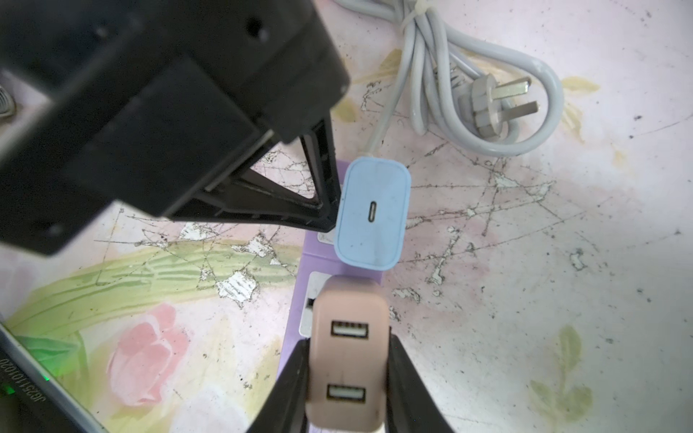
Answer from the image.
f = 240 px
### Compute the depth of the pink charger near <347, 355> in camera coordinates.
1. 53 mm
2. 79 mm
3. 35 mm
2

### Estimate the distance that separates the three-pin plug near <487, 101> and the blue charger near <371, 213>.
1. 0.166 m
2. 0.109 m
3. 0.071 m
2

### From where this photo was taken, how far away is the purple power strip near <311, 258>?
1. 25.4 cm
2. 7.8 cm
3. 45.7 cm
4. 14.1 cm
4

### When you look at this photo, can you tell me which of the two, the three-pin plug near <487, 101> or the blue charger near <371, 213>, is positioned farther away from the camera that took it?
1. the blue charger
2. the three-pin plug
2

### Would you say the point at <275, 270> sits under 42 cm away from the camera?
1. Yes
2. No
1

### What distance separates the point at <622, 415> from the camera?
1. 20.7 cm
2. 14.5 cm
2

